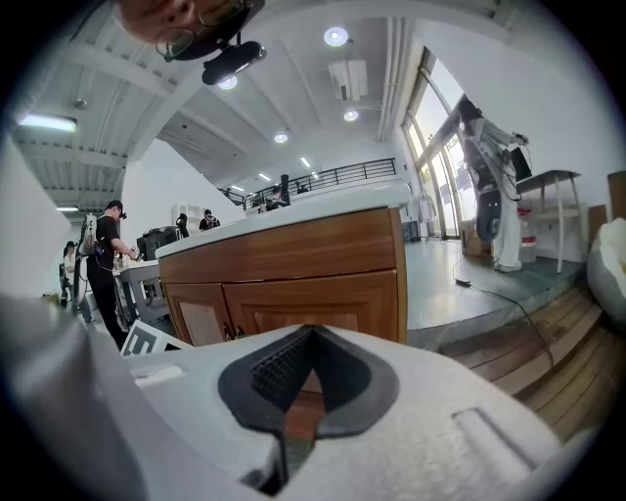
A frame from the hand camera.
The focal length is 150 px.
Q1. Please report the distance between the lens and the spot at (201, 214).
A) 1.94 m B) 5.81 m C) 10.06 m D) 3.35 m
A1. D) 3.35 m

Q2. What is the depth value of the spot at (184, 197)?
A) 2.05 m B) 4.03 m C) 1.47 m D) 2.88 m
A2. D) 2.88 m

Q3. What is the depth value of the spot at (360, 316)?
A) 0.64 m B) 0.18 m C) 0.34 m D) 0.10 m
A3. B) 0.18 m

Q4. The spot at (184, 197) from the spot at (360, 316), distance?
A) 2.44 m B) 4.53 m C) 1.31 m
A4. B) 4.53 m

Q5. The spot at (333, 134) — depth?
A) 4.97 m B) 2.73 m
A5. A) 4.97 m

